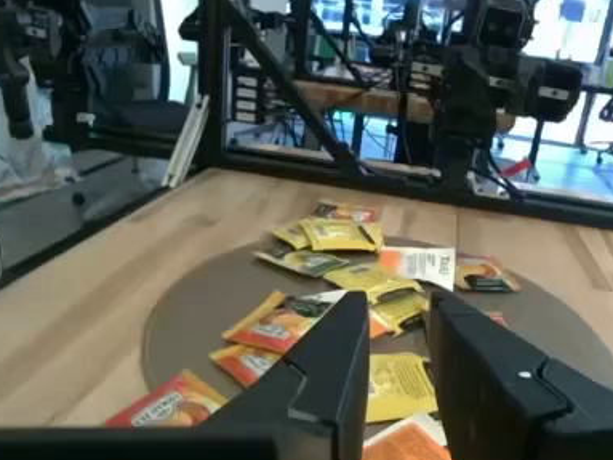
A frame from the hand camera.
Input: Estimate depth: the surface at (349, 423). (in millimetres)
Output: 69
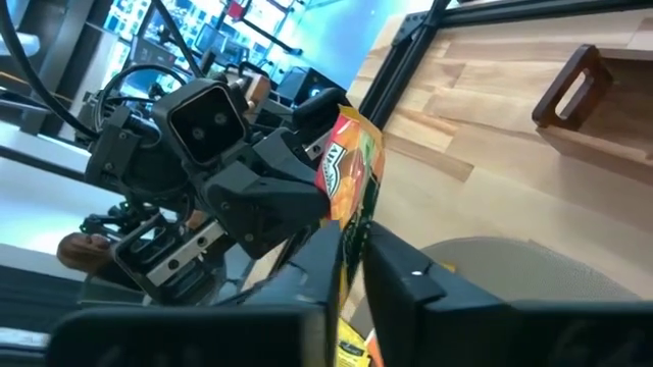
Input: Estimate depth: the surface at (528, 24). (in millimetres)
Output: 394
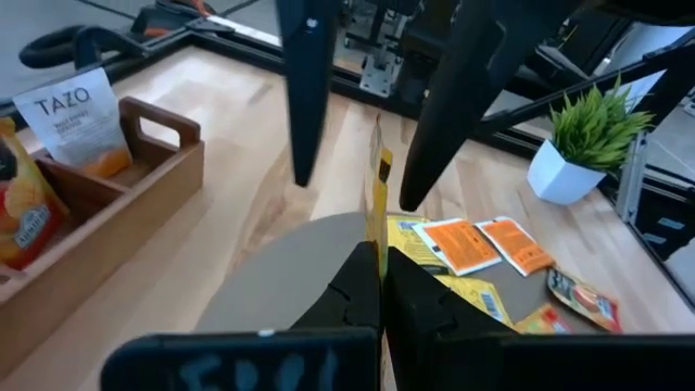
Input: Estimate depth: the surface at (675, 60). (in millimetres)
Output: 489
